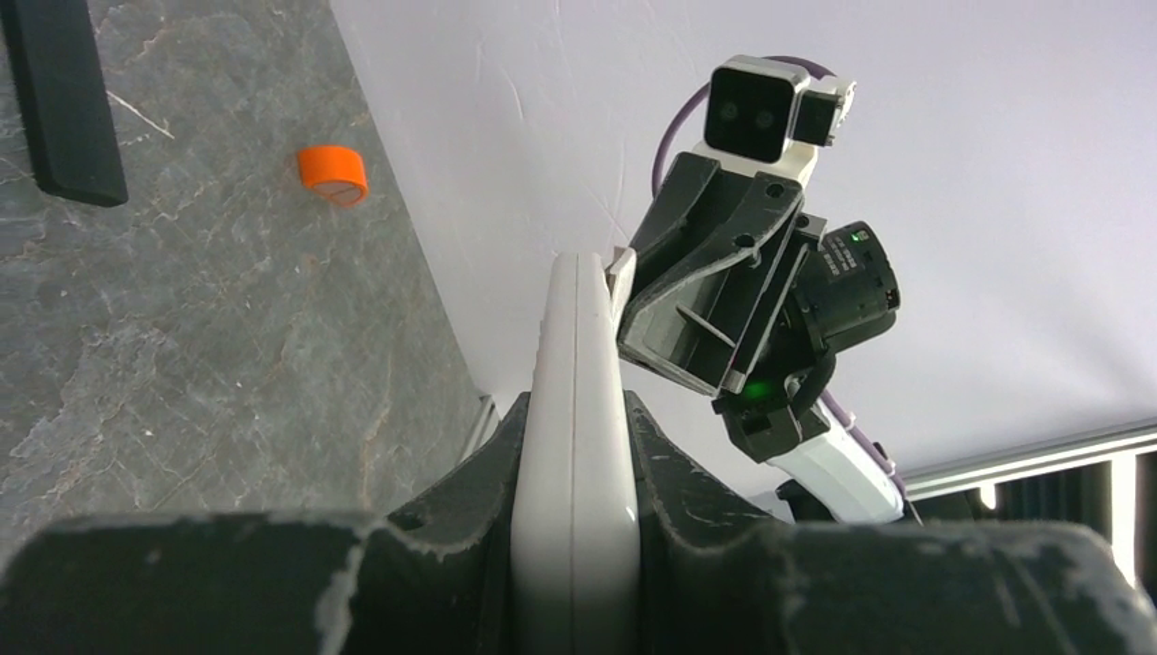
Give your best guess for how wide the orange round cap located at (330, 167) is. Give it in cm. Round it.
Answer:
I'd put it at 5 cm.
